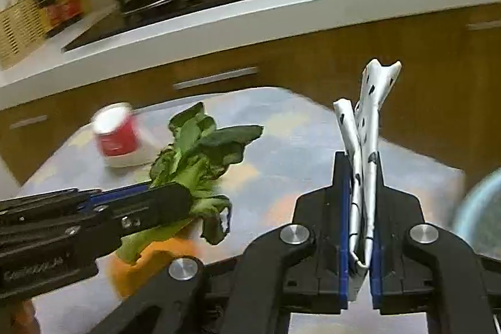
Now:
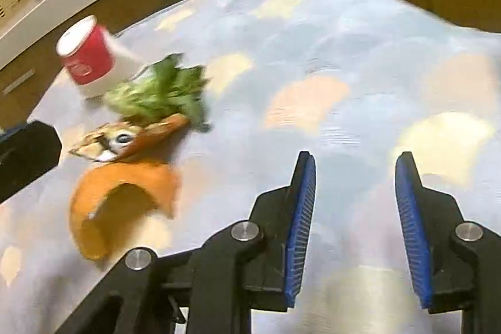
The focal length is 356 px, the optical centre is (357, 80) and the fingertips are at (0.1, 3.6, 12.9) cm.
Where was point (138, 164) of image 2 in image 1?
[168, 239]
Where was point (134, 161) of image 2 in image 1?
[165, 238]
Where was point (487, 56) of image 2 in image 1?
[432, 189]
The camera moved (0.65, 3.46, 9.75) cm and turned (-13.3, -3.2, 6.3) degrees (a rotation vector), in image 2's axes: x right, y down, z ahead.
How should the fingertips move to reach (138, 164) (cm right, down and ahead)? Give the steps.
Match in image 1: (168, 239)
Lens distortion: significant, but it mostly cancels in the depth
With the camera's turn undone = (168, 239) rotated by (13.3, 3.2, -6.3) degrees = (218, 161)
Parallax in x = 218 - 138 = 80 px
Pixels from centre = 218 - 357 = -139 px
Depth = (focal length * move right - pixels from centre * move ahead) / parallax = (356 * 0.65 - (-139) * 9.75) / 80 = (231.4 - (-1355.25)) / 80 = 1586.65 / 80 = 19.8 cm
Right of the camera ≈ -14.4 cm
Down from the camera ≈ 5.6 cm
Offset = (right, down, depth) - fingertips = (-14.4, 5.6, 19.8) - (0.1, 3.6, 12.9) = (-14.5, 2.0, 6.9) cm
Is that point where the fingertips would close? no
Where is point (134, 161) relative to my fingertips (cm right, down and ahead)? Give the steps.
Match in image 1: (165, 238)
Lens distortion: significant, but it mostly cancels in the depth
With the camera's turn undone = (165, 238) rotated by (13.3, 3.2, -6.3) degrees = (215, 161)
Parallax in x = 215 - 134 = 81 px
Pixels from centre = 215 - 357 = -142 px
Depth = (focal length * move right - pixels from centre * move ahead) / parallax = (356 * 0.65 - (-142) * 9.75) / 81 = (231.4 - (-1384.5)) / 81 = 1615.9 / 81 = 19.9 cm
Right of the camera ≈ -14.8 cm
Down from the camera ≈ 5.4 cm
Offset = (right, down, depth) - fingertips = (-14.8, 5.4, 19.9) - (0.1, 3.6, 12.9) = (-14.9, 1.8, 7.0) cm
Is that point where the fingertips would close? no
